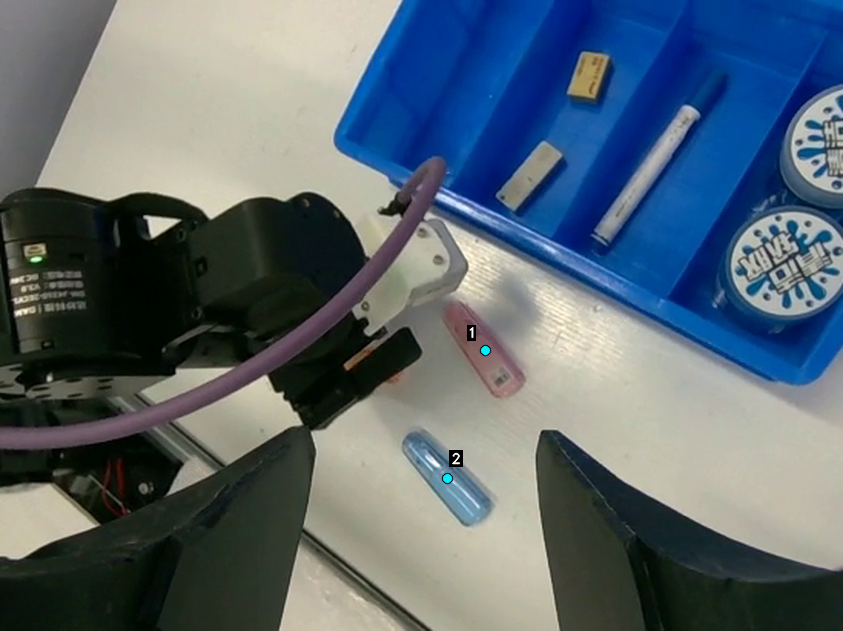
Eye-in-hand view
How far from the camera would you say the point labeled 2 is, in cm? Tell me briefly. Measured from the camera, the point labeled 2 is 46.0 cm away.
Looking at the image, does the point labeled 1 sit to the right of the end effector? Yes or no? Yes.
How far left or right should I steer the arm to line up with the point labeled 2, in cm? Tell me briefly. To be in line with the point labeled 2, the fingertips should slide 0.7 cm right.
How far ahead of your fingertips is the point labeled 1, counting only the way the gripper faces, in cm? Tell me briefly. Looking down the gripper's axis, the fingertips are behind the point labeled 1 by 21.9 cm.
